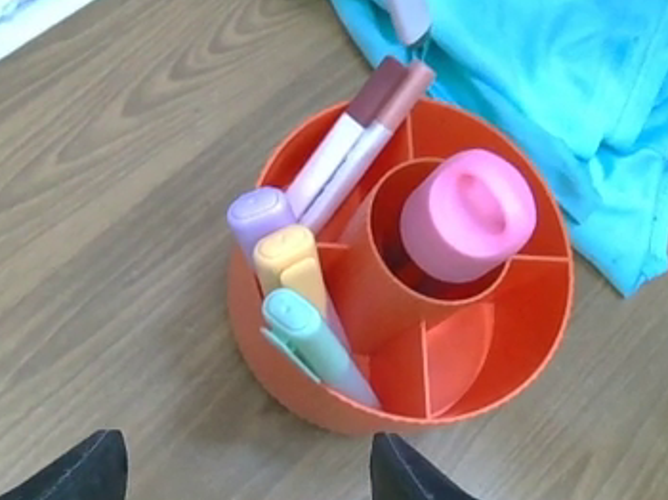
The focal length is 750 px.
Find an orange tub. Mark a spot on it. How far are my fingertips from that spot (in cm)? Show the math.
Where the fingertips would meet: at (245, 449), depth ~ 14.9 cm
Orange tub: at (445, 359), depth ~ 39.1 cm
Ahead = object depth - fingertip depth = 39.1 - 14.9 = 24.2 cm
Right of the fingertips ~ 9.4 cm
Down from the fingertips ~ -1.6 cm
Total distance = sqrt(ahead**2 + right**2 + down**2) = sqrt(24.2**2 + 9.4**2 + (-1.6)**2) = 26.0 cm
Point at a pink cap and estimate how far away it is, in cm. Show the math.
Position in the image: (470, 216)
Edge pixels: (419, 267), (517, 170)
Span in the image = sqrt((517 - 419)**2 + (267 - 170)**2) = 138 px
Physical span ~ 4.9 cm
Depth = focal length * physical span / span in the image = 750 * 4.9 / 138 = 26.6 cm
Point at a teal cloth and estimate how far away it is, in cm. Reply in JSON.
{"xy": [571, 39], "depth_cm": 46.5}
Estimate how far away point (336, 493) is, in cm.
38.9
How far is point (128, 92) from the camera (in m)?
0.41
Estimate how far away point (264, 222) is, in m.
0.27
